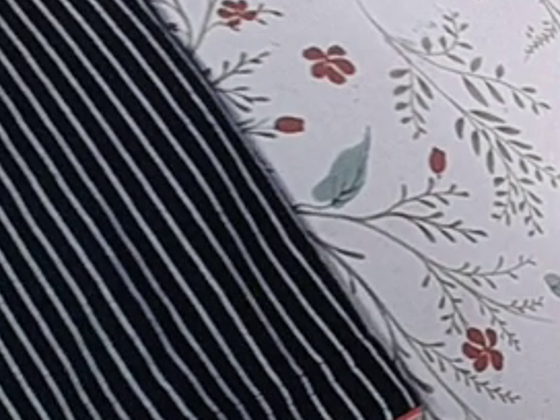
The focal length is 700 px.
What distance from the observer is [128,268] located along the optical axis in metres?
0.180

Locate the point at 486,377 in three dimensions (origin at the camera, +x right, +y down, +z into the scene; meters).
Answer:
(0.061, 0.049, 0.196)

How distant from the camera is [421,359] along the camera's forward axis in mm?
194

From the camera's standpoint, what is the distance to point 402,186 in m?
0.216

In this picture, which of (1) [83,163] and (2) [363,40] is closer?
(1) [83,163]

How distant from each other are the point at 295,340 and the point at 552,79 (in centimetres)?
14.9

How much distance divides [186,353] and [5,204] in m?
0.064

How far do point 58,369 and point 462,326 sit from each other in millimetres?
115

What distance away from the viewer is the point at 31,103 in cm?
19.4

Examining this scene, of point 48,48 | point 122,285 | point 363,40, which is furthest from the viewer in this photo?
point 363,40

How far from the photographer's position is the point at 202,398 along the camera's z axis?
169 millimetres

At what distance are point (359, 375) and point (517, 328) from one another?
0.060 metres

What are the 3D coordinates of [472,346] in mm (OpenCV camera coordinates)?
(57, 40, 199)

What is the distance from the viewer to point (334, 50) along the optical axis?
0.765ft

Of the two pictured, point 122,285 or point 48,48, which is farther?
point 48,48

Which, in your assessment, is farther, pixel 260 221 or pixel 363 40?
pixel 363 40

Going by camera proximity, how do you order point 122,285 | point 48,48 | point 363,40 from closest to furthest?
point 122,285 → point 48,48 → point 363,40

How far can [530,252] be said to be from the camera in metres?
0.216

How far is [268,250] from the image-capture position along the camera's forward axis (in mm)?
189

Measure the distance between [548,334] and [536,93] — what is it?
91 mm

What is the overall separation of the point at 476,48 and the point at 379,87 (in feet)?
0.153

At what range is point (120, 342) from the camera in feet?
0.563

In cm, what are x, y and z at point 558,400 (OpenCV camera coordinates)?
(8.6, 5.7, 19.8)
